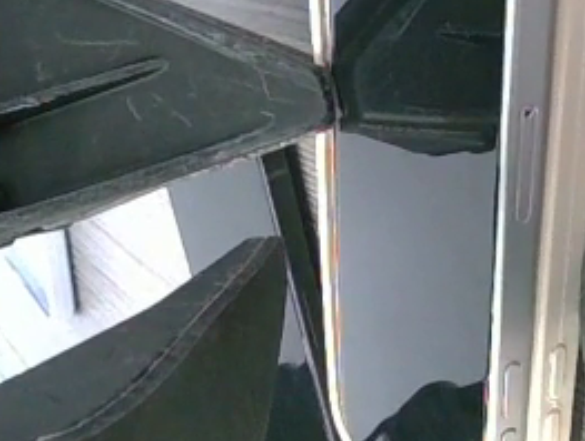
<question>Say the depth of pixel (359, 430). Give it in millimeters.</question>
<answer>205</answer>
<question>Which is closer: pixel (572, 52), pixel (330, 266)?</question>
<answer>pixel (572, 52)</answer>
<question>Distance from pixel (359, 430) to pixel (403, 308), in millimeters?</question>
<answer>46</answer>
<question>camera to pixel (403, 27) distance pls
Give it in millimeters.</question>
<answer>149</answer>
<question>Distance of pixel (152, 161) relative to pixel (572, 52), in millimeters?</question>
<answer>95</answer>
